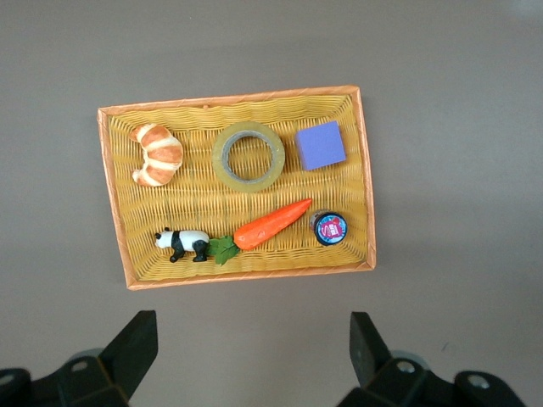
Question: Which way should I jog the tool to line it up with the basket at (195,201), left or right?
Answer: Confirmed: left.

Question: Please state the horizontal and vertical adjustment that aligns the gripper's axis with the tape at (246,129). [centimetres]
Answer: Shift 3.2cm to the left and 15.1cm up.

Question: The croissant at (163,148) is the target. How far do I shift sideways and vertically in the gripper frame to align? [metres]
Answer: Go 0.160m to the left and 0.121m up.

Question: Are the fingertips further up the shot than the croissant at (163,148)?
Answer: No.

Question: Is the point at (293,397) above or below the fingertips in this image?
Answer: The point at (293,397) appears below the fingertips in the image.

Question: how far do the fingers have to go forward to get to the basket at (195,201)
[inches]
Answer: 15.8in in the pointing direction.

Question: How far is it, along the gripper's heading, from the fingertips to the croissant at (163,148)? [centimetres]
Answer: Roughly 34.9cm.

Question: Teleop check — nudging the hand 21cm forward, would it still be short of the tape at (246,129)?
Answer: Yes

